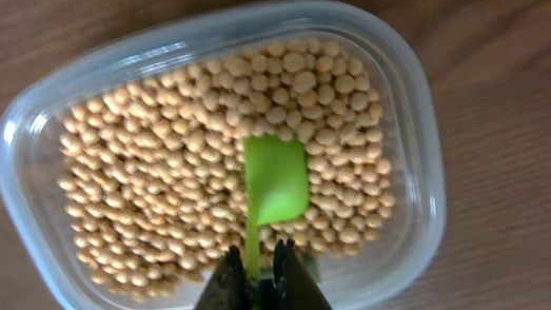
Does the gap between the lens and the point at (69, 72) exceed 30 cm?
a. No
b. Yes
a. No
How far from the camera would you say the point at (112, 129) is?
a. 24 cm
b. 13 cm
b. 13 cm
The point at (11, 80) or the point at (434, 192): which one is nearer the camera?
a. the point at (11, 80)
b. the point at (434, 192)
b. the point at (434, 192)
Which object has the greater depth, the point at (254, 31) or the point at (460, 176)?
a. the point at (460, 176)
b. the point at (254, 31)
a. the point at (460, 176)
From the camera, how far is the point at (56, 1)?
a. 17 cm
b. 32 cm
a. 17 cm
